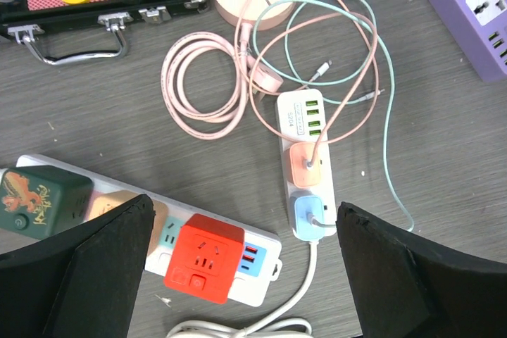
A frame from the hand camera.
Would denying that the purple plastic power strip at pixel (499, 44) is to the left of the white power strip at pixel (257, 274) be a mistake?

No

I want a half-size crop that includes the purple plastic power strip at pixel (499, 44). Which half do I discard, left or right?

Left

